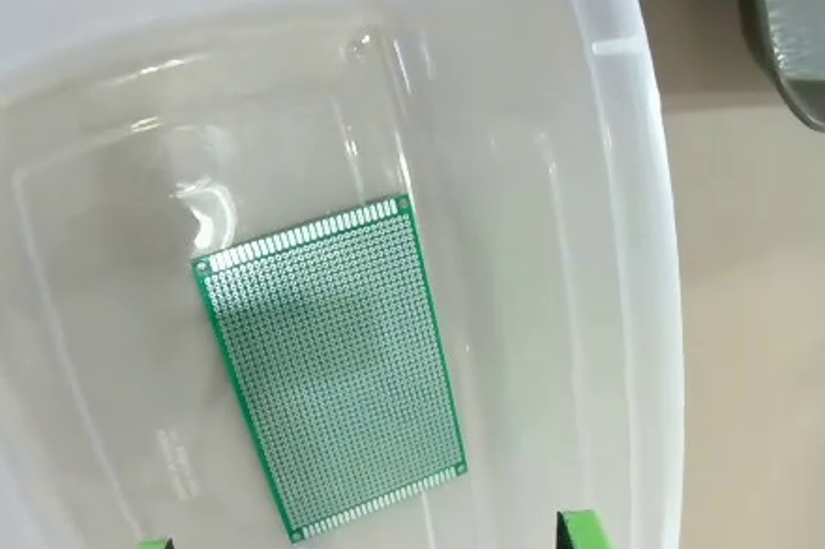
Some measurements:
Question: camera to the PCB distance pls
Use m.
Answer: 0.254m.

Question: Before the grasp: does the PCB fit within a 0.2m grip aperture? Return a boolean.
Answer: True

